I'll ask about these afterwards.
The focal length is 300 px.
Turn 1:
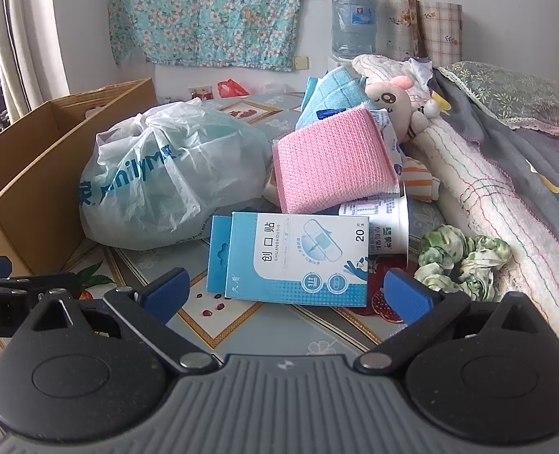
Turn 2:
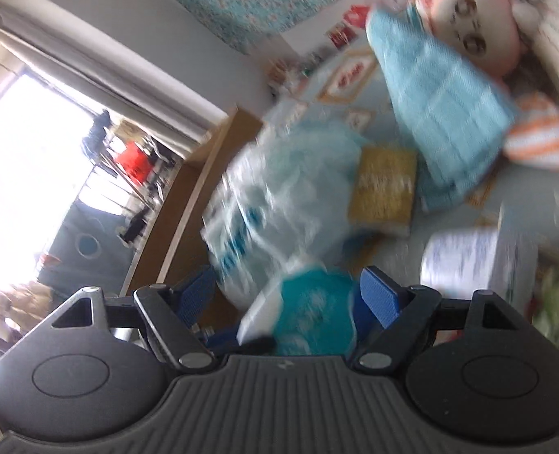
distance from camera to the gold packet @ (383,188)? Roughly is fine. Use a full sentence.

Measured from the camera, the gold packet @ (383,188) is 25 cm away.

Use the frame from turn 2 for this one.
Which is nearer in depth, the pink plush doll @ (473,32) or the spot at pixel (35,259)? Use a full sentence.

Checking the pink plush doll @ (473,32) against the spot at pixel (35,259), the one with less depth is the pink plush doll @ (473,32).

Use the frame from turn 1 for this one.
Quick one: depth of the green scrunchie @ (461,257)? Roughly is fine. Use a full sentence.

The green scrunchie @ (461,257) lies at roughly 24 cm from the camera.

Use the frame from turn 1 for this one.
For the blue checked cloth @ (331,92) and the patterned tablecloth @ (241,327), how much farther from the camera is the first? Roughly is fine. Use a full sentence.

The blue checked cloth @ (331,92) is more remote from the camera than the patterned tablecloth @ (241,327) by 11 cm.

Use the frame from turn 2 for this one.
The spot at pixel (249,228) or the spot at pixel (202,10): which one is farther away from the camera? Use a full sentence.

Of the spot at pixel (249,228) and the spot at pixel (202,10), the camera is farther from the spot at pixel (202,10).

